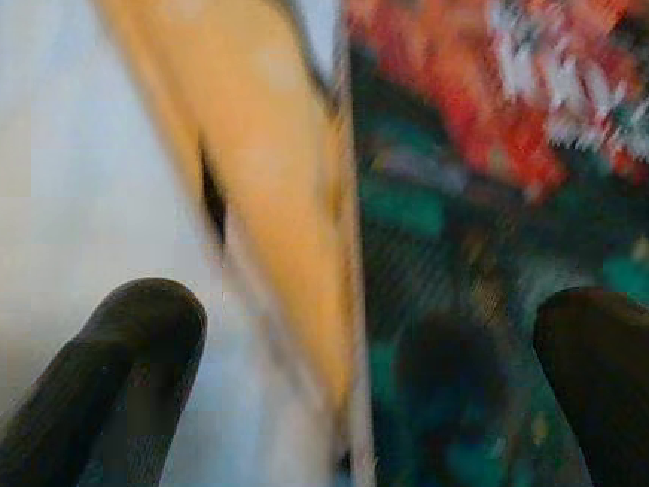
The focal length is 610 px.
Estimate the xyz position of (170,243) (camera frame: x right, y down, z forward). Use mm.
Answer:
(-37, 0, 146)

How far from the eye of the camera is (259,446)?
139 mm

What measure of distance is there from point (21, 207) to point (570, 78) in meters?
0.18

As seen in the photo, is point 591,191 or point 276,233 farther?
point 591,191

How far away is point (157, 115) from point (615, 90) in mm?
160

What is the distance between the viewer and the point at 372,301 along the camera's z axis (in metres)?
0.15

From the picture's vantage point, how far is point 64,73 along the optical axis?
0.15 meters

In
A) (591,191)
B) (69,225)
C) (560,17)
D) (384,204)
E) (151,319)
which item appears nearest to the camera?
(151,319)

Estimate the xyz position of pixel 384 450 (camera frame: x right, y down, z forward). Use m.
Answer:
(0.014, 0.047, 0.136)

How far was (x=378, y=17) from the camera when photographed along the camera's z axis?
0.632 ft

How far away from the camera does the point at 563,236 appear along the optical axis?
177 mm

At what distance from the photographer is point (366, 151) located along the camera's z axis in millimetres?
169

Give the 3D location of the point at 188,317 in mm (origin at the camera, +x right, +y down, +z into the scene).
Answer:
(-22, 12, 96)

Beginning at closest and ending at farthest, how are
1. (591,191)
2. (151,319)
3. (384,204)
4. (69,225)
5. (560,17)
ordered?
(151,319), (69,225), (384,204), (591,191), (560,17)

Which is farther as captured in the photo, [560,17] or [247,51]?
[560,17]

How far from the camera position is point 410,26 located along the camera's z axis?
0.20m

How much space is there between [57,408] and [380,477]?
0.289 feet

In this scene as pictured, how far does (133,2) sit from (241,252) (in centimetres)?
7.1

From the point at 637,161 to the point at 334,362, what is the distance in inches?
5.11

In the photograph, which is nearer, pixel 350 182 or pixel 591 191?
pixel 350 182

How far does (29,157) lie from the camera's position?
0.451 ft

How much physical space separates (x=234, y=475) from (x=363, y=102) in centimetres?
10.6

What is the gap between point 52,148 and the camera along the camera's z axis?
0.14 metres
